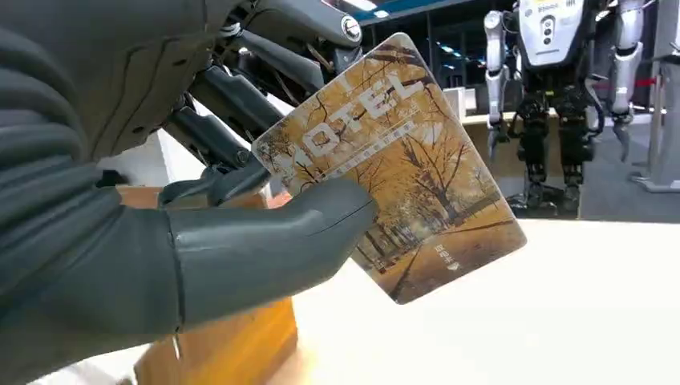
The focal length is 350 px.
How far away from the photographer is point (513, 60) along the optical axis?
1.898 metres

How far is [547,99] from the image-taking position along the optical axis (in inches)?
70.93

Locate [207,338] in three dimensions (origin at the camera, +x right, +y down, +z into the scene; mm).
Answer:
(-80, 88, 211)

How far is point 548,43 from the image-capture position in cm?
164.0

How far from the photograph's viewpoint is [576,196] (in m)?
1.857

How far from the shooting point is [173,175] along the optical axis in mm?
513

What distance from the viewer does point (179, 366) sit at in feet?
0.637

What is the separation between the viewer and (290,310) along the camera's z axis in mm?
295

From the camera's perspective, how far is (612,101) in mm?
1611

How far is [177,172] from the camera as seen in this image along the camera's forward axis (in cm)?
51.8
